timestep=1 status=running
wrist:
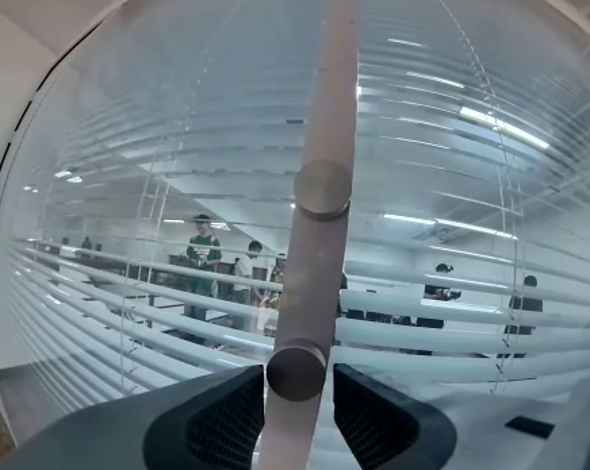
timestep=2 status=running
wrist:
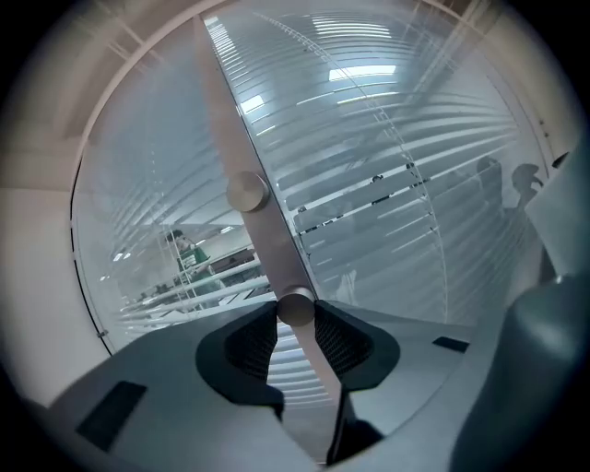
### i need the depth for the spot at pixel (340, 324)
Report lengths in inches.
2.7in.

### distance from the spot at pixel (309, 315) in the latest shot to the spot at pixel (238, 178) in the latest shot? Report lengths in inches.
5.0in.

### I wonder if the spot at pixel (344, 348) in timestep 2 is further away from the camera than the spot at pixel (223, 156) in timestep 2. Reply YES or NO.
NO.

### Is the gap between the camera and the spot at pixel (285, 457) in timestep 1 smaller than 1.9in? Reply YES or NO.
NO.

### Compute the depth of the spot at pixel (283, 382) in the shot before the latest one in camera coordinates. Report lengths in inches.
3.6in.

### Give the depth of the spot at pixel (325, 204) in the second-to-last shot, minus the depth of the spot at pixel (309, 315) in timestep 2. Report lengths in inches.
0.8in.

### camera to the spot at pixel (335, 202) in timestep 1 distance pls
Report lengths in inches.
4.6in.

